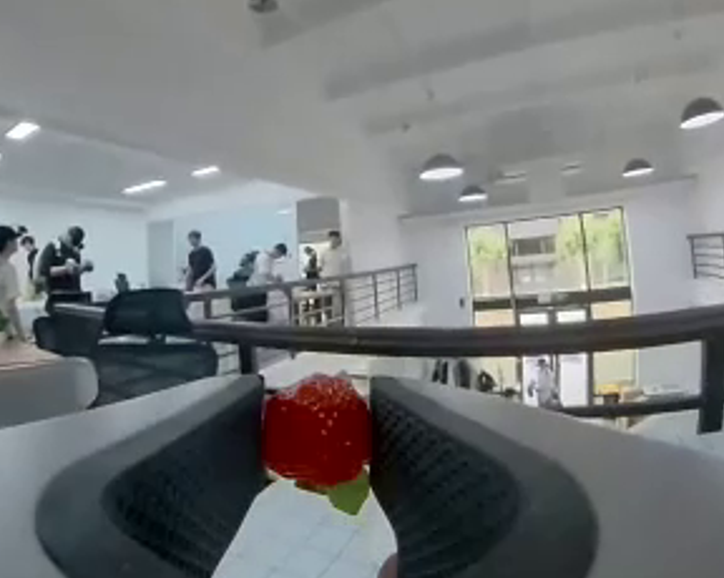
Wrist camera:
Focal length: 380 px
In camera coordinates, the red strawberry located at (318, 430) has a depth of 0.10m.
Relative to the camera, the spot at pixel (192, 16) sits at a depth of 2.54m.
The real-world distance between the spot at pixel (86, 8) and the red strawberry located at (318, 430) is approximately 3.08m.
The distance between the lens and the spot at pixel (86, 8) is 1.70m.
